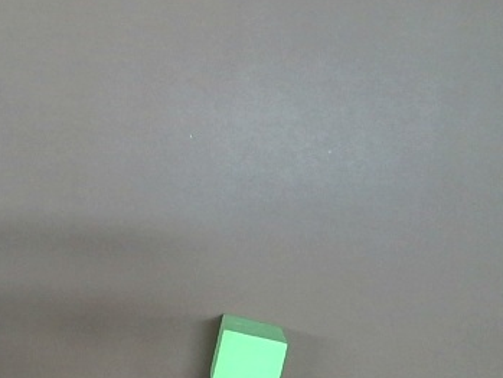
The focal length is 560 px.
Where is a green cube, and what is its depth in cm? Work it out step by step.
Pixel: (248, 358)
Edges: (215, 351), (281, 368)
Span in the image = √((281 - 215)² + (368 - 351)²) = 68 px
True span ≈ 6.2 cm
Depth = focal length · true span / span in the image = 560 · 6.2 / 68 = 51.1 cm
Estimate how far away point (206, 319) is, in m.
0.563
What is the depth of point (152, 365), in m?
0.569
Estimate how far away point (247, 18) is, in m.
0.541
